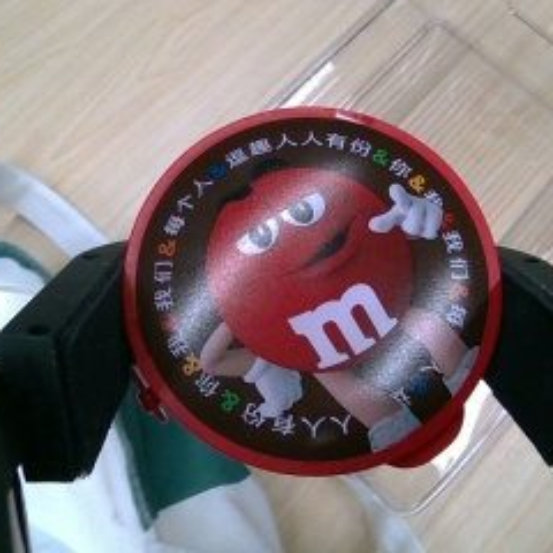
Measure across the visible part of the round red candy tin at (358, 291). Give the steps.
Real size ~ 6.1 cm
Edges: (125, 291), (498, 291)
Size in the image = 498 - 125 = 373 px
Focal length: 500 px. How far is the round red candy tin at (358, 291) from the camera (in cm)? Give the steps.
Distance from the camera = focal length * real size / size in the image = 500 * 6.1 / 373 = 8.2 cm
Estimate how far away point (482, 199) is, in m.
0.301
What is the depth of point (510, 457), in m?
0.269
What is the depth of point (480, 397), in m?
0.276
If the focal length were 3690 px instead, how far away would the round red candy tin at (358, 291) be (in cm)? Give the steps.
Distance from the camera = focal length * real size / size in the image = 3690 * 6.1 / 373 = 60.3 cm
